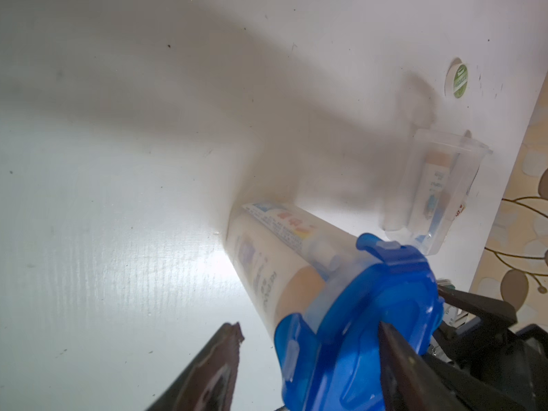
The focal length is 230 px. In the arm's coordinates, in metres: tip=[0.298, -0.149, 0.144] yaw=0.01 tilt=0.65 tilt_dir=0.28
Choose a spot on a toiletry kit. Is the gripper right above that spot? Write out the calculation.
Toiletry kit: at (264, 256)
Going straight down, the gripper lands at: (307, 334)
Offset right in the image ≈ 0.008 m (measured in the arm's xy plane; from this camera angle, the point appears left of the landing spot)
Offset up in the image ≈ 0.007 m
Image right, in the arm's axes = (cos(yaw), sin(yaw)) = (cos(0.01), sin(0.01)) = (1.000, 0.010)
Image up, in the arm's axes = (-sin(yaw), cos(yaw)) = (-0.010, 1.000)
Move = offset right × image right + offset up × image up = 0.008 × (1.000, 0.010) + 0.007 × (-0.010, 1.000) = (0.008, 0.007) m
Goal = tip + move = (0.298, -0.149) + (0.008, 0.007) = (0.306, -0.142) m
Distance to move = √(0.008² + 0.007²) = 0.011 m
Lined up (within 0.02 m)? 0.011 < 0.02, so yes
